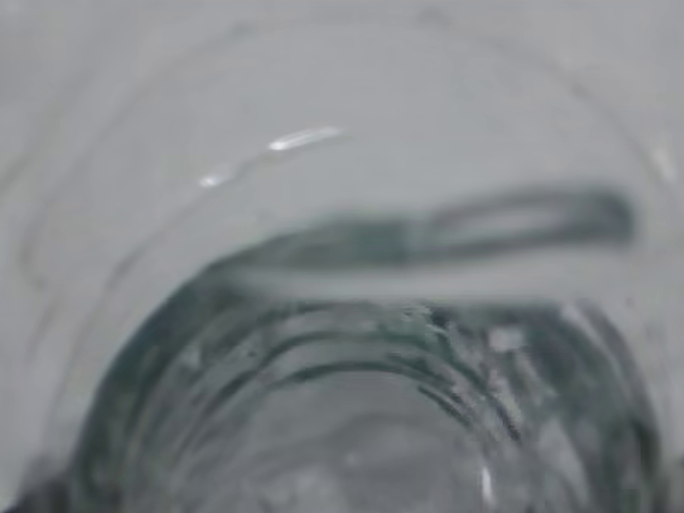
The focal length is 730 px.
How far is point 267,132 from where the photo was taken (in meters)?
0.278

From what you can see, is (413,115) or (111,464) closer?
(111,464)

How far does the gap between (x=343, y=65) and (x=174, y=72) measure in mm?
71

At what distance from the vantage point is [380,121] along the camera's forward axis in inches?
11.09

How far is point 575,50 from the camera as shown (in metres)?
0.299

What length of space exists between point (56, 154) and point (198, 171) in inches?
2.17

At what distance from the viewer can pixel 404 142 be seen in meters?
0.274

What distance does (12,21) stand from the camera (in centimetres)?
34.8

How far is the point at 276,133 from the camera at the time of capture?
27.7 centimetres

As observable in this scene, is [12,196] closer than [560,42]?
Yes

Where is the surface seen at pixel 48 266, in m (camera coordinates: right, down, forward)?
(-0.090, 0.003, 0.228)

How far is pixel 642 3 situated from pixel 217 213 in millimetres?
210

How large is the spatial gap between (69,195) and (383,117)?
4.65 inches

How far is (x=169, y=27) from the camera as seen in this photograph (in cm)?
33.7

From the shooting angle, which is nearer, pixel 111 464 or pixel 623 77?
pixel 111 464

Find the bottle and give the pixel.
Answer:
(355, 289)

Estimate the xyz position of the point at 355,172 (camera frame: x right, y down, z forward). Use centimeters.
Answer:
(0.5, -3.0, 26.3)

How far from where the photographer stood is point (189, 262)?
0.224 m
